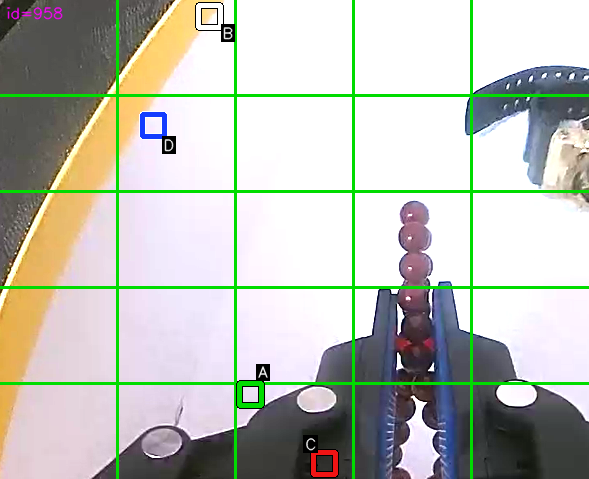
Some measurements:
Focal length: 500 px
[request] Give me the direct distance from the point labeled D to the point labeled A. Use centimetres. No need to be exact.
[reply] 11 cm
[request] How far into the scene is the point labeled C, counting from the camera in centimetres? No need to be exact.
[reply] 7 cm
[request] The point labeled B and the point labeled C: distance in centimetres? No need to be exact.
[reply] 13 cm
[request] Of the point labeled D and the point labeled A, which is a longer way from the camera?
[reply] the point labeled A
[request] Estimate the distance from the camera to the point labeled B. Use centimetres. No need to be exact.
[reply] 14 cm
